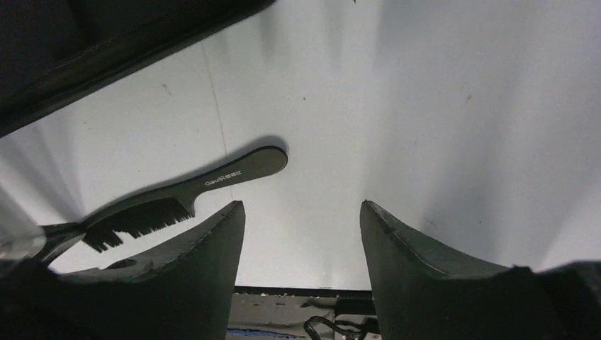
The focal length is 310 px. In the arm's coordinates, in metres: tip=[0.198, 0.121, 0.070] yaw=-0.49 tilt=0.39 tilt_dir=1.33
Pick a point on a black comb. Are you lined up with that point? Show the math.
Black comb: pixel (157, 208)
Going straight down, the gripper lands at: (311, 152)
Offset right in the picture ~ -0.122 m
Offset up in the picture ~ -0.055 m
Picture right, in the arm's axes = (cos(yaw), sin(yaw)) = (cos(-0.49), sin(-0.49)) = (0.882, -0.471)
Picture up, in the arm's axes = (-sin(yaw), cos(yaw)) = (0.471, 0.882)
Move = offset right * picture right + offset up * picture up = -0.122 * (0.882, -0.471) + (-0.055) * (0.471, 0.882) = (-0.134, 0.009) m
Target = tip + move = (0.198, 0.121) + (-0.134, 0.009) = (0.064, 0.130) m
Length of the move = sqrt((-0.134)**2 + 0.009**2) = 0.134 m
Lined up (within 0.02 m)? 0.134 >= 0.02, so no
